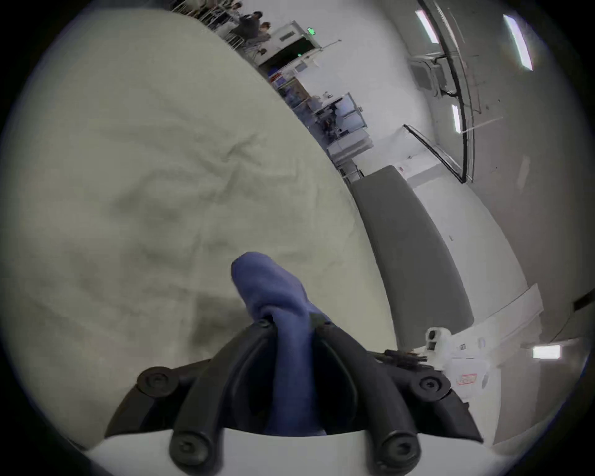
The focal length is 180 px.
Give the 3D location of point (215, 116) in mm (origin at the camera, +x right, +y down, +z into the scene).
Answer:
(-150, -223, 249)

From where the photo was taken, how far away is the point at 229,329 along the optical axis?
150 mm

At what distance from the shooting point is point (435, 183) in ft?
21.053

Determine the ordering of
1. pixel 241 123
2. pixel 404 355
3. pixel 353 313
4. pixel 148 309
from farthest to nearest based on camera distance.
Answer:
pixel 353 313 → pixel 241 123 → pixel 404 355 → pixel 148 309

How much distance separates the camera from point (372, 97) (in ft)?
16.671

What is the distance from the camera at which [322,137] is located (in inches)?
277.12

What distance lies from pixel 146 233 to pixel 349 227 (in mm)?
782

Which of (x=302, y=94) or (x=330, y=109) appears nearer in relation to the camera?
(x=302, y=94)

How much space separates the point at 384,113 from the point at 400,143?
5.904 feet

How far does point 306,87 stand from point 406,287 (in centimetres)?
710.8

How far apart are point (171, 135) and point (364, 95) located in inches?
310.39

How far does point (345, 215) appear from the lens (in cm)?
83.4

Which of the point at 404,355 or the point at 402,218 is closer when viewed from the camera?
the point at 404,355

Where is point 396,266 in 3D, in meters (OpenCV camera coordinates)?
(0.658, 0.187, 1.041)

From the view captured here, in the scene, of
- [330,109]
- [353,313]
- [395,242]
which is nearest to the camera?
[353,313]

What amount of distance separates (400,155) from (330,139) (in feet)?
11.900

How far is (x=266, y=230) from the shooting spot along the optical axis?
0.260m

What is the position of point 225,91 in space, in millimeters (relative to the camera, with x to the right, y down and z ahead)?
(-182, -371, 316)

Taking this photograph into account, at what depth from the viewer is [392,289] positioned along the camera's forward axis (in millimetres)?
998

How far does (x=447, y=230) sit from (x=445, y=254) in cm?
688.6

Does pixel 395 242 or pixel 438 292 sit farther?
pixel 395 242

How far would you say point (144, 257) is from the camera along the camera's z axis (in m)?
0.107

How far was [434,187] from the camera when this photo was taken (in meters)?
6.398
